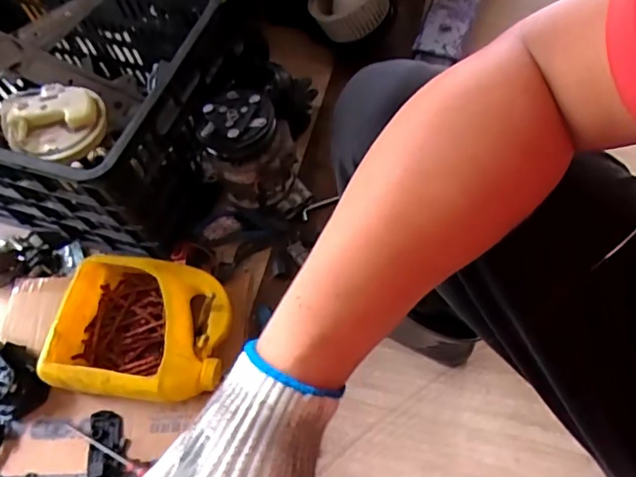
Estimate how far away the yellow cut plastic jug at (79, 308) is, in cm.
71.8
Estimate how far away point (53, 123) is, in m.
0.64
